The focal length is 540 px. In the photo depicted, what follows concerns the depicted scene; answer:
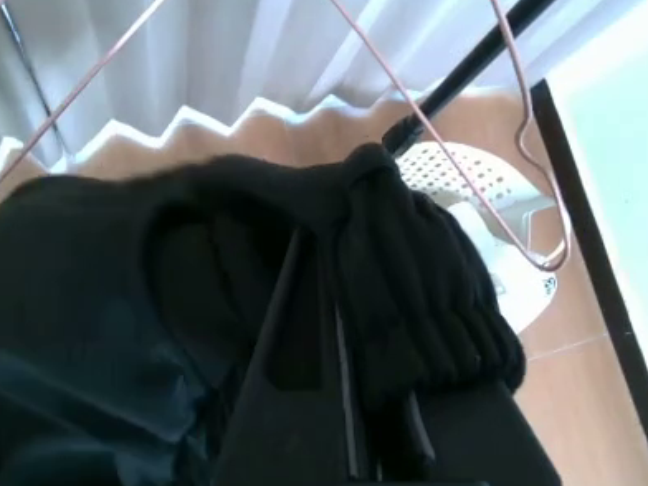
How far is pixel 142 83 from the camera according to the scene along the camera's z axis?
110.7cm

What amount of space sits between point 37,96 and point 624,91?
1422 mm

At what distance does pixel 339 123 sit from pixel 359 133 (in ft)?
0.21

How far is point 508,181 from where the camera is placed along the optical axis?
129.5cm

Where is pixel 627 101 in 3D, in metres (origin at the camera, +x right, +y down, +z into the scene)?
(0.810, -0.378, 1.457)

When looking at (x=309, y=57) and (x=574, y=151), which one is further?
(x=574, y=151)

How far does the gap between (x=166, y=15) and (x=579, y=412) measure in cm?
145.3

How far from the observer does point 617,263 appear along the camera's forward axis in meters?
1.58

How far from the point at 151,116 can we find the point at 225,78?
19.9 centimetres

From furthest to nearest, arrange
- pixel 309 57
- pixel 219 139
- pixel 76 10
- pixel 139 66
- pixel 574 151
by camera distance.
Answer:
pixel 574 151 → pixel 219 139 → pixel 309 57 → pixel 139 66 → pixel 76 10

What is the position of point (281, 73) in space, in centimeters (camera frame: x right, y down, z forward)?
(-10.5, -41.4, 131.9)

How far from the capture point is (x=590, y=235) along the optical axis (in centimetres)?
164.3

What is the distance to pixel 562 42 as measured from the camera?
4.864 ft

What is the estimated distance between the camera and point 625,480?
1510 mm

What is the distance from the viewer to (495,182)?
1.32m

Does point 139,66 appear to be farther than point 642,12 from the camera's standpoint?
No

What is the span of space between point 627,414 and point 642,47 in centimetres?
101.8

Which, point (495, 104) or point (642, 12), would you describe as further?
point (495, 104)

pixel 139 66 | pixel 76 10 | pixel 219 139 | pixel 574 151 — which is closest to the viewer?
pixel 76 10

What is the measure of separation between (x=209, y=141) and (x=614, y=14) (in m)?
1.08

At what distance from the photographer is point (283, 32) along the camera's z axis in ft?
3.72

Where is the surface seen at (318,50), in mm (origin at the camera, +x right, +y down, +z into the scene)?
(-15, -432, 1213)

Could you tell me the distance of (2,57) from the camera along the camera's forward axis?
85.6 centimetres
